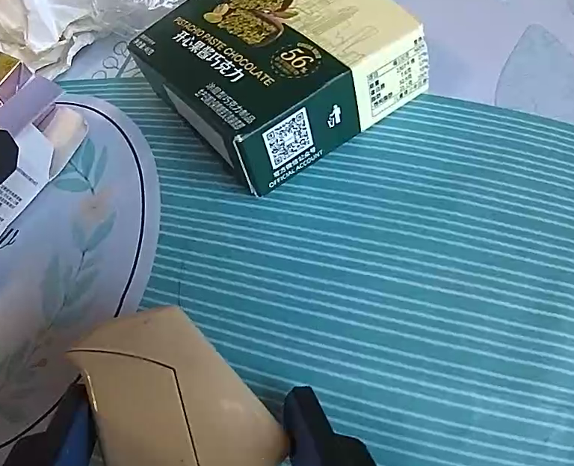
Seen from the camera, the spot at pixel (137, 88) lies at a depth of 215 millimeters.
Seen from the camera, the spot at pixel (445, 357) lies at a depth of 131 millimeters.
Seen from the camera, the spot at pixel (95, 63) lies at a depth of 236 millimeters.
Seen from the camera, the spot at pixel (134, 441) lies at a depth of 96 millimeters.
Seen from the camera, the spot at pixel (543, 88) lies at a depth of 176 millimeters.
